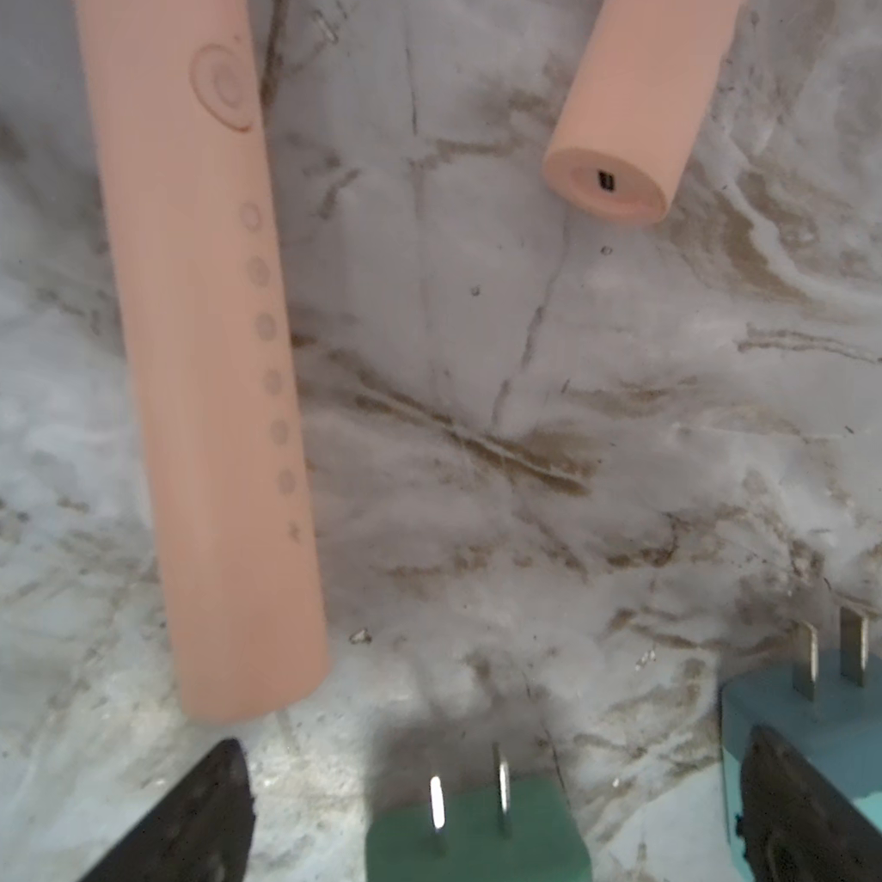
How should I move — left/right, up/down — so the gripper aims at the green plug adapter at [476, 862]?
Left by 0.2 cm, then down by 2.5 cm
How far from the camera would you say the green plug adapter at [476, 862] is?
10.6 cm
